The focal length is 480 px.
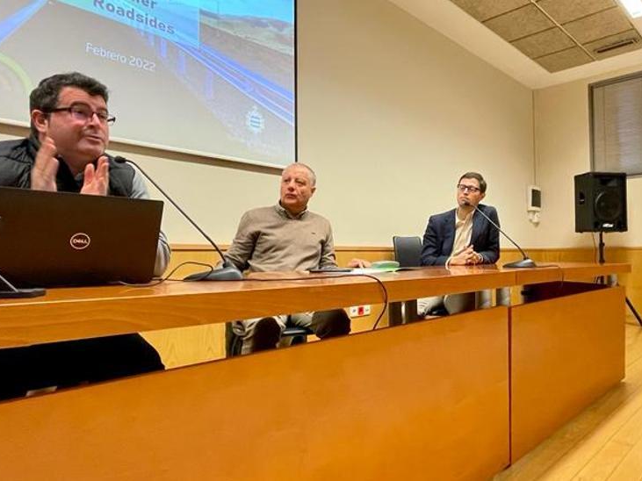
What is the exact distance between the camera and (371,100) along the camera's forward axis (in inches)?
126

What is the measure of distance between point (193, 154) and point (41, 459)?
194 cm

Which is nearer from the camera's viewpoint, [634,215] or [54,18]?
[54,18]

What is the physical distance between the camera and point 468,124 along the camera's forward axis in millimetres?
3966

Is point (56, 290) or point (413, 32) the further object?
point (413, 32)

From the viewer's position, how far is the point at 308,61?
2868 millimetres

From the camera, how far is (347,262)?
293cm

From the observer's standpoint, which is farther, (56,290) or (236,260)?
(236,260)

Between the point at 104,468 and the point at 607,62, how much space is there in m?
4.66

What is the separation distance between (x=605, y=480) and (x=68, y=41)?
2.44 metres

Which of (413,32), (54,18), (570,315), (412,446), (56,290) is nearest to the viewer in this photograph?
(56,290)

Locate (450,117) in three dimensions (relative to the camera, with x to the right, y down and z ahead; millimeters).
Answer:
(1067, -1007, 3790)

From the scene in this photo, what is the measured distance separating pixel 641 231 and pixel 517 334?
3.40m

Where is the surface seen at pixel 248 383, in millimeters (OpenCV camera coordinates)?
(-110, 228, 801)

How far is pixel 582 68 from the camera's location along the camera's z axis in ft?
13.4

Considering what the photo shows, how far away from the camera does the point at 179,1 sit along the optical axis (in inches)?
93.5

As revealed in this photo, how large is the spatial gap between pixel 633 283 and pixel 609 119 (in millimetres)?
1549

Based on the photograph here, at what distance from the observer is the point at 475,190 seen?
8.41ft

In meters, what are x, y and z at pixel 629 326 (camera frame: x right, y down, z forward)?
(2.46, 0.70, 3.47)

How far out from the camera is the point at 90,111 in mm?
1319

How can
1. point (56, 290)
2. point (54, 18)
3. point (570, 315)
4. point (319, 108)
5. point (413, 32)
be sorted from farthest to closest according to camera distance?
point (413, 32), point (319, 108), point (54, 18), point (570, 315), point (56, 290)

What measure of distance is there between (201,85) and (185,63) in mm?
113

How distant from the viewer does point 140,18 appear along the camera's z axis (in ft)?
7.43
